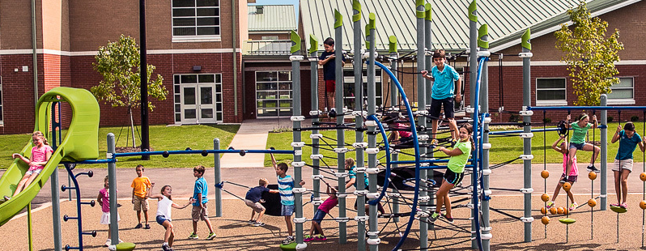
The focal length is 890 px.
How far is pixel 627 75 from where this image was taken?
4052cm

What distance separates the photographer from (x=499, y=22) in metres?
44.8

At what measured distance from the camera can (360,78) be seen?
1361 centimetres

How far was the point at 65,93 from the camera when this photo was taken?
1450cm

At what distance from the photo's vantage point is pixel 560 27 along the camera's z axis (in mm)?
37707

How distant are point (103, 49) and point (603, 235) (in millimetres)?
24943

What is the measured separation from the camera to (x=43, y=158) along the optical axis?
14.1 m

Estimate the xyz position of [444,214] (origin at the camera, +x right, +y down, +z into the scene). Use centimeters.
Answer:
(226, 167, 1646)

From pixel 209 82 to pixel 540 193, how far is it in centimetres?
2393

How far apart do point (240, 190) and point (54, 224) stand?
24.7 feet

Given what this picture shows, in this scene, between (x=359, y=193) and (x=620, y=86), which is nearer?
(x=359, y=193)

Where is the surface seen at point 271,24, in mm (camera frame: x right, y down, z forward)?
(-3927, -7760, 69532)

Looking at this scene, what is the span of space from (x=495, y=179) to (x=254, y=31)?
46.4 meters

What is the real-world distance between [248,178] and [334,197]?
8941 mm

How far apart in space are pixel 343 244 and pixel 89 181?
1147 cm

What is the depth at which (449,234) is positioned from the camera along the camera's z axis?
1585 cm

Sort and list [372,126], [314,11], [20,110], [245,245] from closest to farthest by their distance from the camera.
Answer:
[372,126] → [245,245] → [20,110] → [314,11]

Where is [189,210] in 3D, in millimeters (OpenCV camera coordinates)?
(-2820, 1803, 19133)

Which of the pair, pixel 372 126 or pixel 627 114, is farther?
pixel 627 114

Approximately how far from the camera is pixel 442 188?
13.6 m

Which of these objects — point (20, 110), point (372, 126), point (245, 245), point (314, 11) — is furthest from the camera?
point (314, 11)

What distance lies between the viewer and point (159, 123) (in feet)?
135
